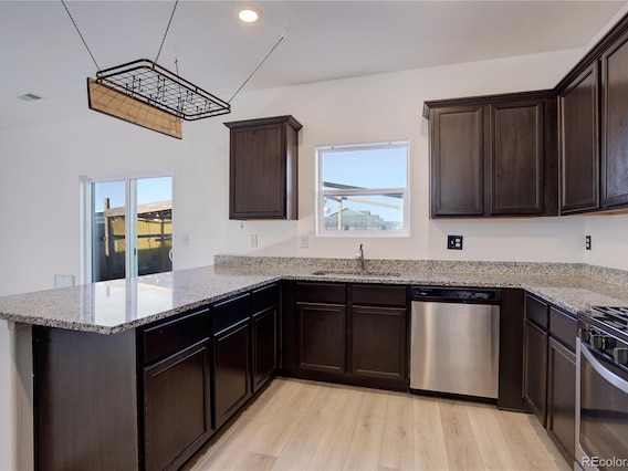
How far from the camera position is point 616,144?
192 centimetres

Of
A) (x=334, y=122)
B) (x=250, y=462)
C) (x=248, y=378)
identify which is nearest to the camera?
(x=250, y=462)

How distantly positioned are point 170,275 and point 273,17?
6.70ft

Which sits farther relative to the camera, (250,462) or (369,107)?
(369,107)

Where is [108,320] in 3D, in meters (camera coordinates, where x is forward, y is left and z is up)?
(1.40, 0.85, -0.35)

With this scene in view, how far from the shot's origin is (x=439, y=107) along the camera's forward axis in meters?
2.82

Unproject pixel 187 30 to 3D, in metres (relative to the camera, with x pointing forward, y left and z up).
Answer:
(2.47, 0.92, 1.49)

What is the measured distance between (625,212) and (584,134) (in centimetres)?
55

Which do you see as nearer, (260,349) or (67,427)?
(67,427)

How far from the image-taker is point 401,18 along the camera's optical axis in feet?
7.87

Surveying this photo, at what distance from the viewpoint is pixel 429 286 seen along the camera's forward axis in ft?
8.48

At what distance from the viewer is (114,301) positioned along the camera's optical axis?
5.73ft

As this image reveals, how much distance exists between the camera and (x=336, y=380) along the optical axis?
284 centimetres

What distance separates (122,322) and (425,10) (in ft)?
8.41

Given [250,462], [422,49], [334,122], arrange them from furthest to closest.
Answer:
[334,122] → [422,49] → [250,462]

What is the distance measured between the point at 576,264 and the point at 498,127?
4.17 feet

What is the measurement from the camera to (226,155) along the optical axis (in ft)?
12.2

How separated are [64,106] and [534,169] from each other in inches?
192

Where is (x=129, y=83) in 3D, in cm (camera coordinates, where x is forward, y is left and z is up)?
(286, 156, 128)

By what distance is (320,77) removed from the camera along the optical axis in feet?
10.8

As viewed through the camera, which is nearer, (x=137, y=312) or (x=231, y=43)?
(x=137, y=312)

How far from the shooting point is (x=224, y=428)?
2173 mm

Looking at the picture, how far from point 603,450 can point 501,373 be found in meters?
1.07
